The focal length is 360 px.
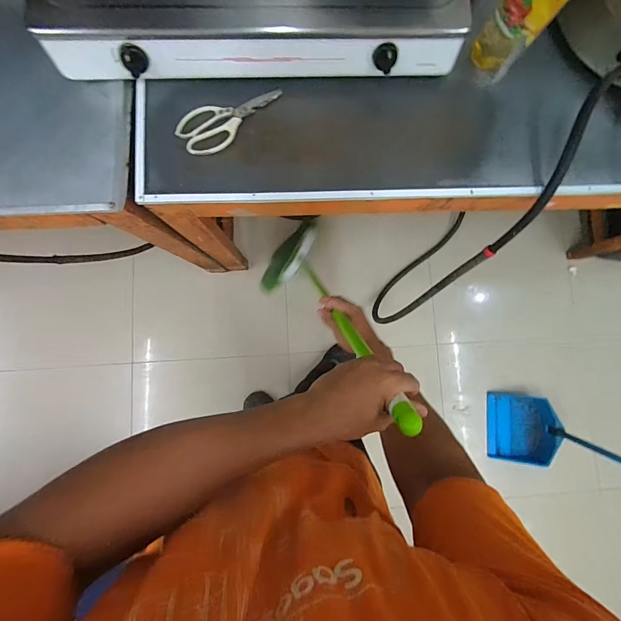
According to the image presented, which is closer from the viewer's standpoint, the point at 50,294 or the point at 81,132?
the point at 81,132

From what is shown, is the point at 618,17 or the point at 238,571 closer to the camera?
the point at 238,571

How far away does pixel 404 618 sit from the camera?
21.2cm

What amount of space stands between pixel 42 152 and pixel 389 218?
117.2cm

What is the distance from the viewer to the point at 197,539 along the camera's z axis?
11.43 inches

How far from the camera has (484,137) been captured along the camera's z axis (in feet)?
2.340

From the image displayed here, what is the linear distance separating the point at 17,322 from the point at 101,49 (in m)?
1.538

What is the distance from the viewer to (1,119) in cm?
64.4

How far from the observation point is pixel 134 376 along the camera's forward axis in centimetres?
150.5

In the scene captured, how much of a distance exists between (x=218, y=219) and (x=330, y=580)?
125.3 centimetres

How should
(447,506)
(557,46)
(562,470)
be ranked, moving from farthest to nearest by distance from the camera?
(562,470), (557,46), (447,506)

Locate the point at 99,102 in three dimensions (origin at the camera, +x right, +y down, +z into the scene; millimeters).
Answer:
(-375, -377, 631)

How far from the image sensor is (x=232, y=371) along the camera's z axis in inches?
60.74

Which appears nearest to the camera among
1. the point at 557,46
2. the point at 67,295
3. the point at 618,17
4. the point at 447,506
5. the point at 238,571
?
the point at 238,571

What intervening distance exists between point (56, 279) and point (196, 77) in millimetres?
1354

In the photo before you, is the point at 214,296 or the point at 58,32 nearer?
the point at 58,32

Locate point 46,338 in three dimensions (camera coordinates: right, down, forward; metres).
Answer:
(-1.169, 0.109, 1.687)

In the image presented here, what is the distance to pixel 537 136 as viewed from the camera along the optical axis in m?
0.660

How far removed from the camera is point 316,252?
1.549m

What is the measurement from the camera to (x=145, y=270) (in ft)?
4.859

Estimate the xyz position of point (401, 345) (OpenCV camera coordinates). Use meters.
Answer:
(0.369, 0.130, 1.464)

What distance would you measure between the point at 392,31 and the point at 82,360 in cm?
171.8

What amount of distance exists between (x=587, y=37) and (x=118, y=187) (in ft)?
2.844
